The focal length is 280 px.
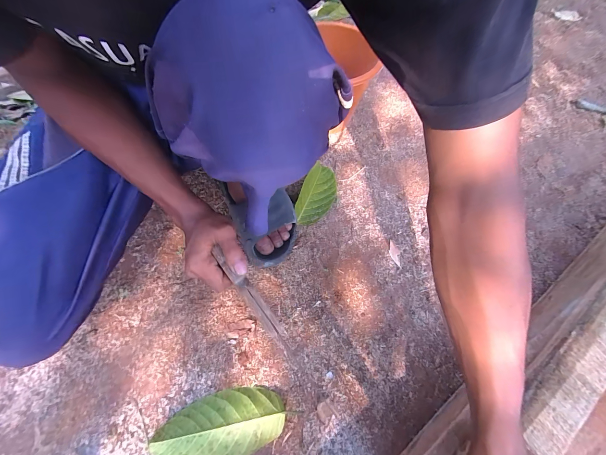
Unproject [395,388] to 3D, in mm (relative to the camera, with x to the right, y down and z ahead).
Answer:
(140, 243, 416)

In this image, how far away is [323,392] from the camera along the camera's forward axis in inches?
16.24

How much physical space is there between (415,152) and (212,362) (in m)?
0.615

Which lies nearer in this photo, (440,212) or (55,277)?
(440,212)

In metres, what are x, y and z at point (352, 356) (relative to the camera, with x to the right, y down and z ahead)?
(0.079, 0.206, 0.440)

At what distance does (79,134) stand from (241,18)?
0.986 feet

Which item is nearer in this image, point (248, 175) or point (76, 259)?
point (248, 175)

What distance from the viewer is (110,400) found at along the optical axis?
15.91 inches

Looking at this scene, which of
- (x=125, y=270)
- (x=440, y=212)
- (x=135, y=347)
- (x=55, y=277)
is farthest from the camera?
(x=125, y=270)

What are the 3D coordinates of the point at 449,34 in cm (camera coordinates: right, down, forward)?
(9.5, -12.4, 17.8)

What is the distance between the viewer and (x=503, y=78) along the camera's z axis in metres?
0.187

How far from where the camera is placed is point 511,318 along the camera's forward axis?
23.6cm

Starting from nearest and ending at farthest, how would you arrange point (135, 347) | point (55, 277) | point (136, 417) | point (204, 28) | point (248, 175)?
1. point (204, 28)
2. point (248, 175)
3. point (55, 277)
4. point (136, 417)
5. point (135, 347)

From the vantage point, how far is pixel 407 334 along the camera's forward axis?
1.496 ft

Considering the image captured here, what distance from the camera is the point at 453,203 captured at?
0.240m

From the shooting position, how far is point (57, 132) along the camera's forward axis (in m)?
0.356

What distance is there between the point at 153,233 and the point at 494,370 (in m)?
0.574

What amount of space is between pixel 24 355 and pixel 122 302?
153 mm

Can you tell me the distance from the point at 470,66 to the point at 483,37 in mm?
16

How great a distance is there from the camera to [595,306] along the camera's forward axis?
1.254ft

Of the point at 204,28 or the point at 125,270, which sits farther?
the point at 125,270

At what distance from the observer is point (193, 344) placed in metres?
0.444

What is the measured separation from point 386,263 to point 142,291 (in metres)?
0.446
